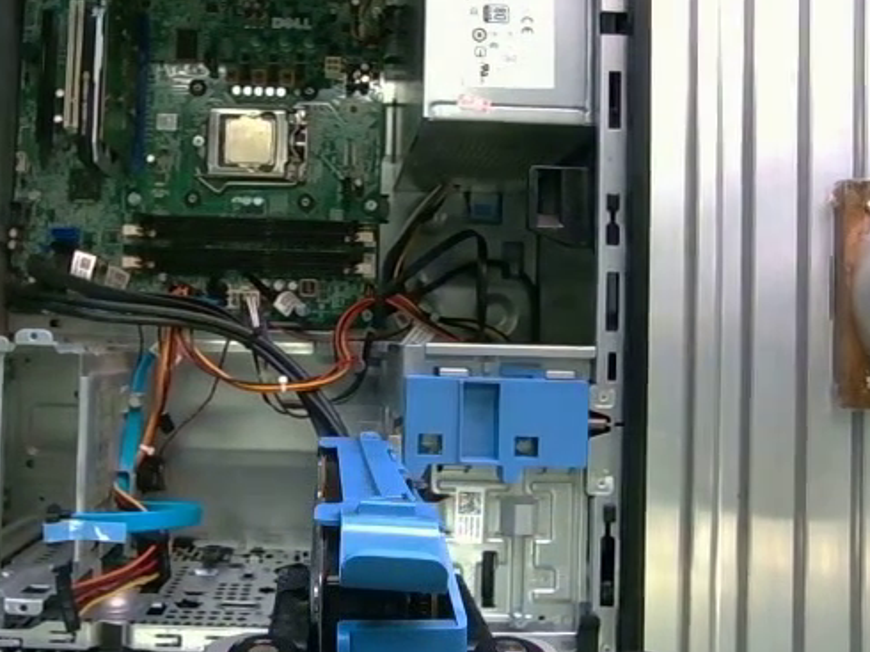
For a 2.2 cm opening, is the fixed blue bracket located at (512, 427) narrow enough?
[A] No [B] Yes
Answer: A
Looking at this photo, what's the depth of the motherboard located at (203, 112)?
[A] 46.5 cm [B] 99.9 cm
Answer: A
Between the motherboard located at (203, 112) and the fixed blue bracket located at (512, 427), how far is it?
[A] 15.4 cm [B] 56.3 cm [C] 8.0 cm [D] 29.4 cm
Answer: D
